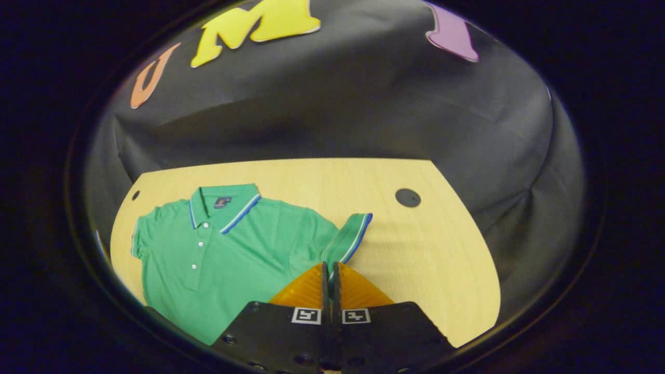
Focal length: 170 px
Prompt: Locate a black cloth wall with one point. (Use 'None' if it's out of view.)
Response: (332, 103)

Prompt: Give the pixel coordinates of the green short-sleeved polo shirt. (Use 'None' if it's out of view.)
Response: (228, 249)

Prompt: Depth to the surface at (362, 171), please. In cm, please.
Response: Approximately 37.5 centimeters.

